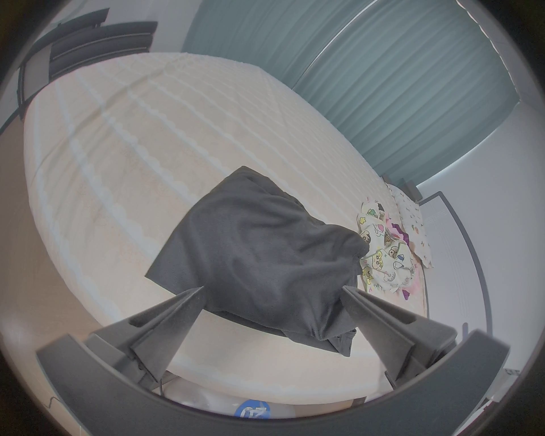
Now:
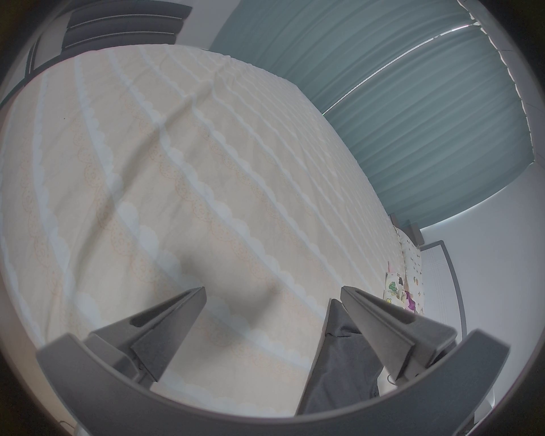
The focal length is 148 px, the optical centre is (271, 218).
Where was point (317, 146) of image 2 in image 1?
[261, 96]
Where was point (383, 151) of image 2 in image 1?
[359, 110]
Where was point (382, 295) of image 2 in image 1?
[355, 217]
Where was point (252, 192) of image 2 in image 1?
[176, 105]
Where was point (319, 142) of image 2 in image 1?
[267, 95]
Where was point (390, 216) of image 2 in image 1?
[382, 176]
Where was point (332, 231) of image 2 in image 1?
[258, 135]
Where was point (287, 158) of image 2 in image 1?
[216, 95]
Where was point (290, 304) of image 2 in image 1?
[187, 153]
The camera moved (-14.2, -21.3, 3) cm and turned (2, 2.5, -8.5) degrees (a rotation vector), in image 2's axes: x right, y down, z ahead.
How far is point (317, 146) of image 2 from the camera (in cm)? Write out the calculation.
Match in image 1: (261, 96)
Lens distortion: too large to triangulate
Depth ≈ 44.6 cm
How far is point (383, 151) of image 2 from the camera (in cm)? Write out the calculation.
Match in image 1: (359, 110)
Lens distortion: too large to triangulate
Depth ≈ 110.0 cm
